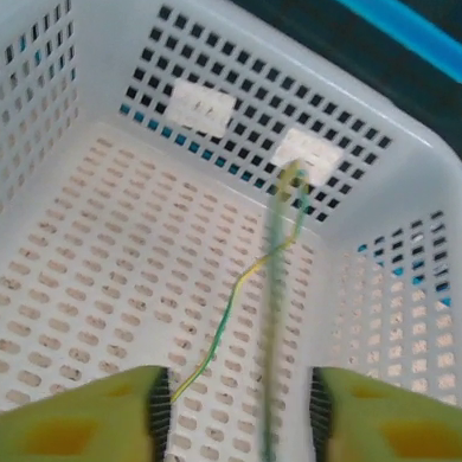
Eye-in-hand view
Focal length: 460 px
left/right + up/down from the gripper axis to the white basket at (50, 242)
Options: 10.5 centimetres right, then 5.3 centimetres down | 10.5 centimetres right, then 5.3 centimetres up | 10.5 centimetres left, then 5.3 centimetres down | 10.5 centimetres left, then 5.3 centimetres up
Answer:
10.5 centimetres left, then 5.3 centimetres down
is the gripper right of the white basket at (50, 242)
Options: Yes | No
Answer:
Yes
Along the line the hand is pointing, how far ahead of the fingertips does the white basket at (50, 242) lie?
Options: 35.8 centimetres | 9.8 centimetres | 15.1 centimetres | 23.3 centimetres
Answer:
15.1 centimetres
